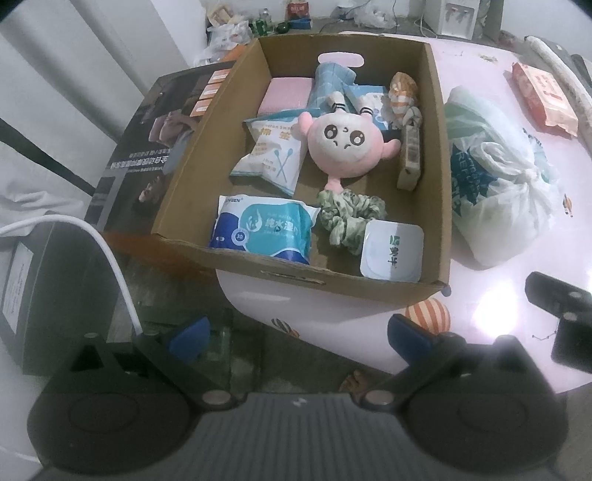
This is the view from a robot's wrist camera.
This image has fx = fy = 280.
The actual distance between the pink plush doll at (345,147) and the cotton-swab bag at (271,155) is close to 9.8 cm.
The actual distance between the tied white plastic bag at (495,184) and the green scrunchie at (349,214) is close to 17.8 cm.
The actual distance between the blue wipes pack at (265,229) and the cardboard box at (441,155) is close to 20.2 cm.
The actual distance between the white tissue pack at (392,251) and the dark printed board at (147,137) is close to 59.3 cm.
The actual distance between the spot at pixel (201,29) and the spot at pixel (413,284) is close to 169.7 cm.
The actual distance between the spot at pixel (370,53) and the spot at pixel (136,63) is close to 139.7 cm.
